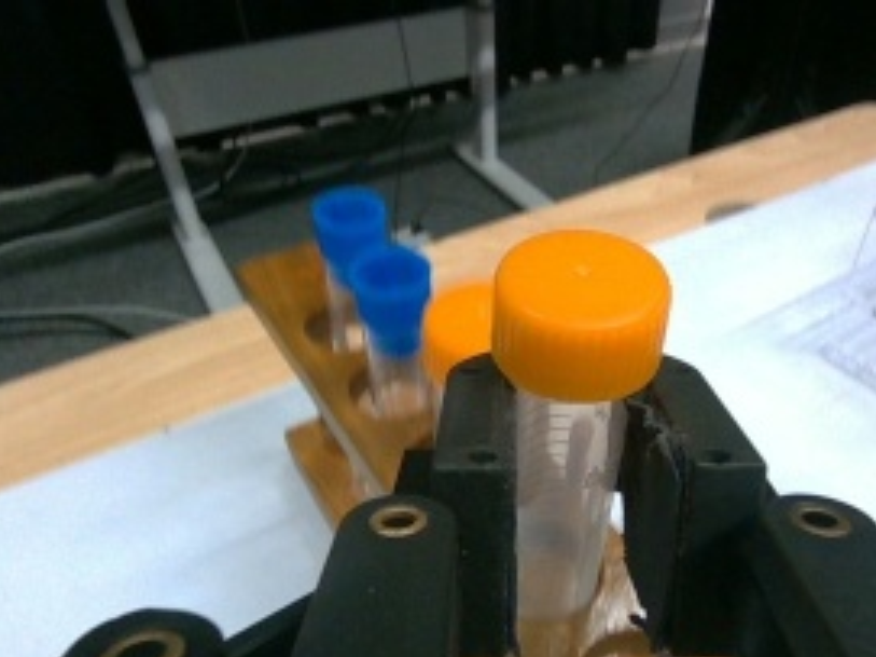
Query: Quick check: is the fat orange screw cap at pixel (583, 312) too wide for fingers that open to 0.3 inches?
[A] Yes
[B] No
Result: A
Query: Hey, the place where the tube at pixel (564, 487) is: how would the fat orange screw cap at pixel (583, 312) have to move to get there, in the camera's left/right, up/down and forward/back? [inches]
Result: left 0.0 inches, down 0.8 inches, forward 0.7 inches
